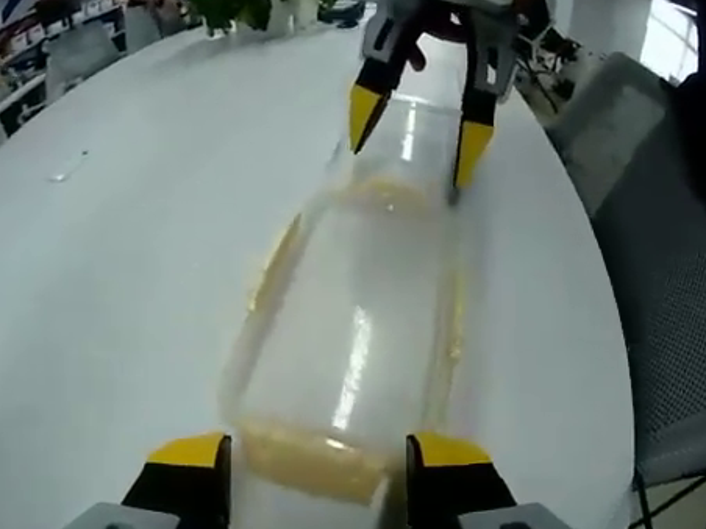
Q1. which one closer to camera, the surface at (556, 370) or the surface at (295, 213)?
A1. The surface at (556, 370).

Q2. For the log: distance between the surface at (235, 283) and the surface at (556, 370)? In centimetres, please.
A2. 19.6cm.

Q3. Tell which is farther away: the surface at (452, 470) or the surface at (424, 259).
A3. The surface at (424, 259).

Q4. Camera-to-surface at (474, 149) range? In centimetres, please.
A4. 19.8cm.

